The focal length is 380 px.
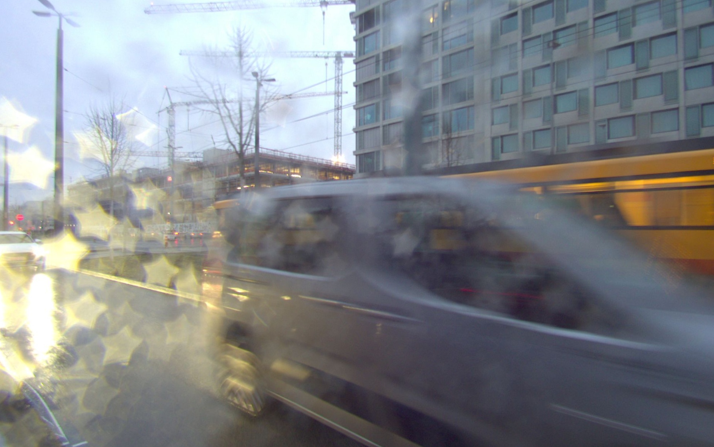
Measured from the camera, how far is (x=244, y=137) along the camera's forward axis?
9.59m

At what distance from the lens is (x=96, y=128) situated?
16.0 m

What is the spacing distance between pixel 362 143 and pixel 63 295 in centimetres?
4487

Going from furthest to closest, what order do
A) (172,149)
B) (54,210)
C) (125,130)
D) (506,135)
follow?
(172,149)
(506,135)
(54,210)
(125,130)

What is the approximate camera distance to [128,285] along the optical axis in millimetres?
10274

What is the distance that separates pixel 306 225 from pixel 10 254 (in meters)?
17.1

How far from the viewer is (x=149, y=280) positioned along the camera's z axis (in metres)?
10.1

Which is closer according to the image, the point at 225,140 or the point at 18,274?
the point at 225,140

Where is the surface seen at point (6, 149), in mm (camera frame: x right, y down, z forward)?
(-37364, -7677, 40310)

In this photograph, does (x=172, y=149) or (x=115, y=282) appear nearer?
(x=115, y=282)

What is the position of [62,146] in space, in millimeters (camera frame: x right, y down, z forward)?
(-15267, -3850, 19619)

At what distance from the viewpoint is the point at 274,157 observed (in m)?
78.8

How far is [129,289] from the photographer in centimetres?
948

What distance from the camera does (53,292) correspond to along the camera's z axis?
913 centimetres

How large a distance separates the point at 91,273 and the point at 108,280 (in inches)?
67.4

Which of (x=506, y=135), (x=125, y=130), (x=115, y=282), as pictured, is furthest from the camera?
(x=506, y=135)

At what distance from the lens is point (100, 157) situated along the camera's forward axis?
53.0 ft

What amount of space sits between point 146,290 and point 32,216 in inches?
1740

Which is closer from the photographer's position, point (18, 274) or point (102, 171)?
point (18, 274)

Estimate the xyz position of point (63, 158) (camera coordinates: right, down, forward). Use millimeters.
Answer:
(-15204, -3274, 19610)

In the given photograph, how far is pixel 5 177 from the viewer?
4021 cm

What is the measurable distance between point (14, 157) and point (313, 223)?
5278 centimetres

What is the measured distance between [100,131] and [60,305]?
11.3 metres
